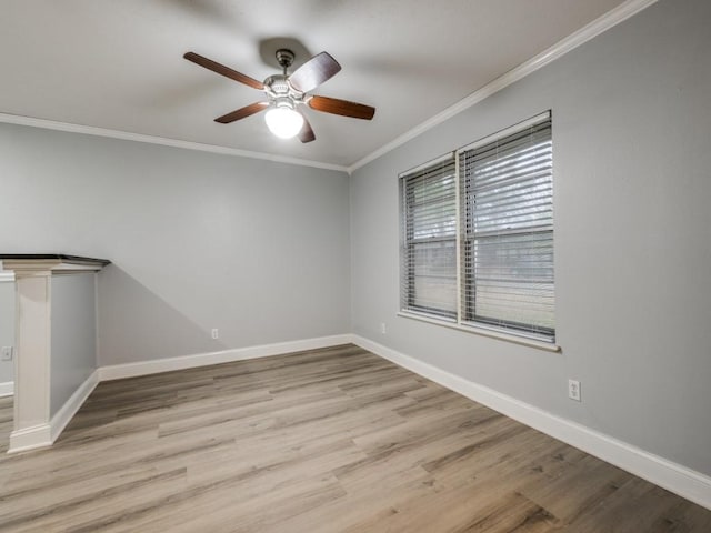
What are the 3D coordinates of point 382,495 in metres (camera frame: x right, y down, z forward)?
(0.13, 1.09, 1.53)

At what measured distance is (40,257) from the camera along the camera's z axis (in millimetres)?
1860

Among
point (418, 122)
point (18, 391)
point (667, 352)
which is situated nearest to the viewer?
point (667, 352)

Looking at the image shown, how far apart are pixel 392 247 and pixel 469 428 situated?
6.47 ft

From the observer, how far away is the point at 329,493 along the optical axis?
1.55m

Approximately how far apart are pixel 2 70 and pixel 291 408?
3090 millimetres

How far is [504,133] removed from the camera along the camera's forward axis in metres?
2.34

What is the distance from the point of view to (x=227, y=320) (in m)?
3.67

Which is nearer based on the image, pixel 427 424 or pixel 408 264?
pixel 427 424

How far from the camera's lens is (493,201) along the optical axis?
8.02 ft

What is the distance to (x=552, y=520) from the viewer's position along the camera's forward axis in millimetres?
1374

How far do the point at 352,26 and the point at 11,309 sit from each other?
352 centimetres

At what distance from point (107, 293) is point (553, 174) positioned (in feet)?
12.9

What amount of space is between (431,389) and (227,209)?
9.42 ft

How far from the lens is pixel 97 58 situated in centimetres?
207

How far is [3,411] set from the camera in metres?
2.46

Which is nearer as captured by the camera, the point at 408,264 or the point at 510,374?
the point at 510,374

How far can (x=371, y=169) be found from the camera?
156 inches

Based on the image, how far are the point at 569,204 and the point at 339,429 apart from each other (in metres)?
2.04

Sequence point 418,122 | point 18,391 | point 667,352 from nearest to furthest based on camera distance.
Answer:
point 667,352 → point 18,391 → point 418,122

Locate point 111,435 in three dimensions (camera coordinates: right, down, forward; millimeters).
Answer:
(-1585, 1101, 2092)

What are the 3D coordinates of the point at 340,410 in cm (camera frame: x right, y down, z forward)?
(-11, 109, 243)

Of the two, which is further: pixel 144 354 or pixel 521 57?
pixel 144 354
